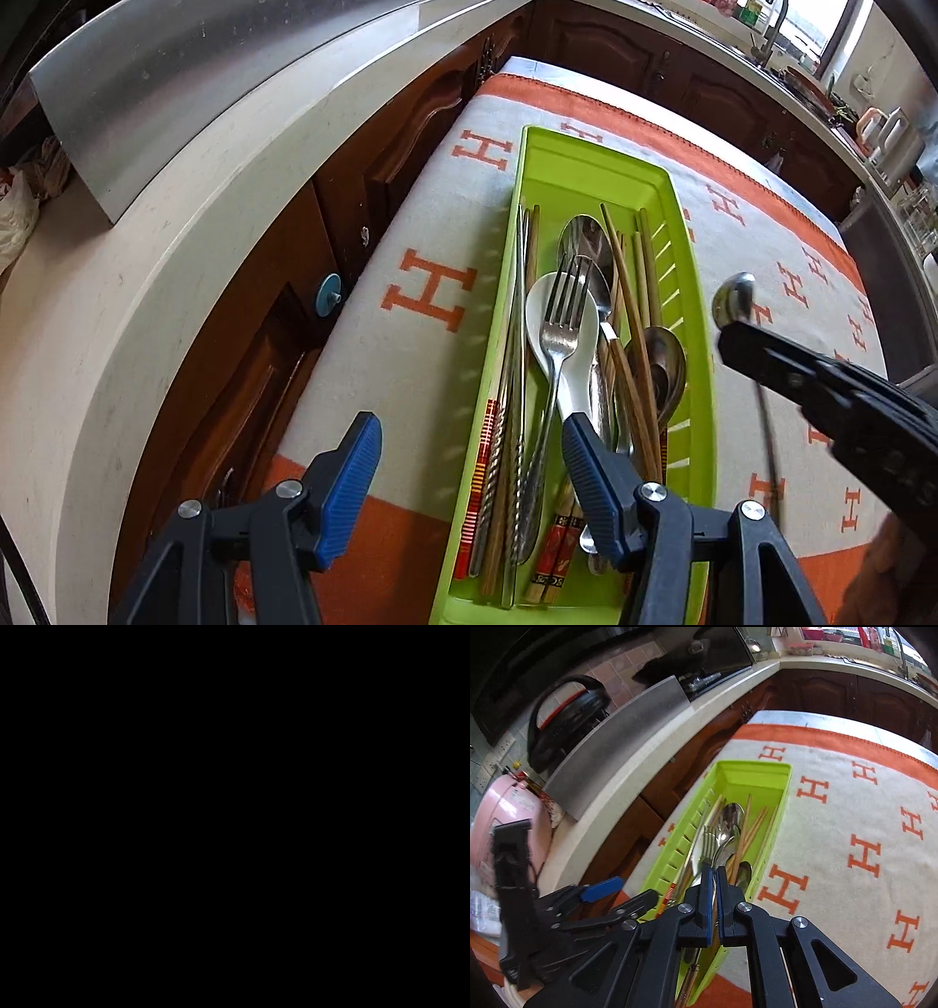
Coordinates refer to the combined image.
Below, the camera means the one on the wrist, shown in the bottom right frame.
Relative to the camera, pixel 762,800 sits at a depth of 25.2 cm.
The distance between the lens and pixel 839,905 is 14.3 cm.
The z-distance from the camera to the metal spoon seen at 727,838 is 21.9 cm.
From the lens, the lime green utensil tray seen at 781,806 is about 18.3 cm away.
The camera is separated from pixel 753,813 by 24.7 cm.
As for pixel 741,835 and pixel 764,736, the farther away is pixel 764,736.
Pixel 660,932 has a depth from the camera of 6.3 cm.
